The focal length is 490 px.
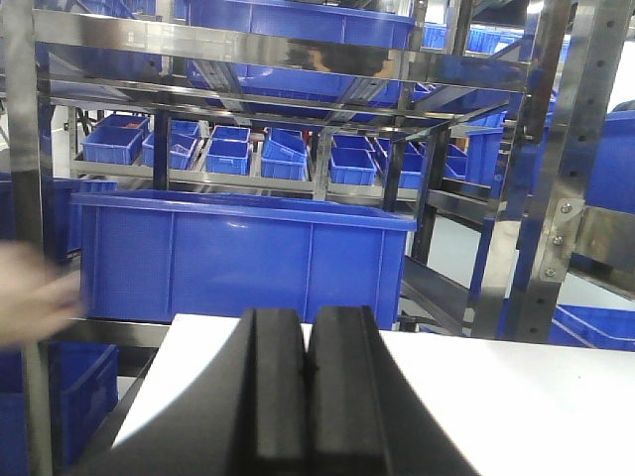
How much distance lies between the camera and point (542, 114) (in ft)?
2.087

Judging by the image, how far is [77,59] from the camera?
750mm

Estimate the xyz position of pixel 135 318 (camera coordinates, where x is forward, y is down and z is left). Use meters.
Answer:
(0.672, 0.138, 0.235)

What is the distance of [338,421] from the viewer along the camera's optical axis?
0.076 m

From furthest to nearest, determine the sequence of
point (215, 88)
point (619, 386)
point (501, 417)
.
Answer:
1. point (215, 88)
2. point (619, 386)
3. point (501, 417)

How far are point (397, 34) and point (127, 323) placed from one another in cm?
74.0

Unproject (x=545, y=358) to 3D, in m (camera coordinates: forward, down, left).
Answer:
(0.595, 0.169, -0.286)

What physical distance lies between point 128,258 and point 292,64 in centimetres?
33.4

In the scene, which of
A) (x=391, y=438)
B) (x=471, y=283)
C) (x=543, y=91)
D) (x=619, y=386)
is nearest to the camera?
(x=391, y=438)

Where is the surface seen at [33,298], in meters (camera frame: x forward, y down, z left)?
(0.453, 0.074, 0.252)

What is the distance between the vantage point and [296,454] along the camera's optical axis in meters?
0.074

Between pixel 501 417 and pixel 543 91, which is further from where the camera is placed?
pixel 543 91

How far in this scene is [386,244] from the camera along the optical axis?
67.3 cm

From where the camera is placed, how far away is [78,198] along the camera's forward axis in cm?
64.5

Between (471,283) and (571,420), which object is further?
(471,283)

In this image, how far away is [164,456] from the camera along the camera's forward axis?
0.064m

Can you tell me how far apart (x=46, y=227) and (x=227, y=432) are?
0.674m

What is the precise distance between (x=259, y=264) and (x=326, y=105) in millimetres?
479

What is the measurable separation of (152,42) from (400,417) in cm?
60.4

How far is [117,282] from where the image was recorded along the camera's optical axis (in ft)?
2.180

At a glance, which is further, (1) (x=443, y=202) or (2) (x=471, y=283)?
(1) (x=443, y=202)

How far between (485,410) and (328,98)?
70.8cm

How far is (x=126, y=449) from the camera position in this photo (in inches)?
2.56
